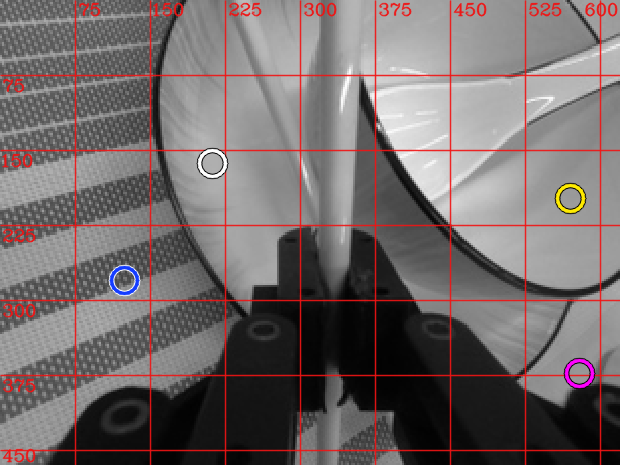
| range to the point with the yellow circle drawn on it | 6.1 inches. |
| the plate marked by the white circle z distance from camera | 5.5 inches. |
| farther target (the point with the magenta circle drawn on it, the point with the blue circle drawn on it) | The point with the magenta circle drawn on it. |
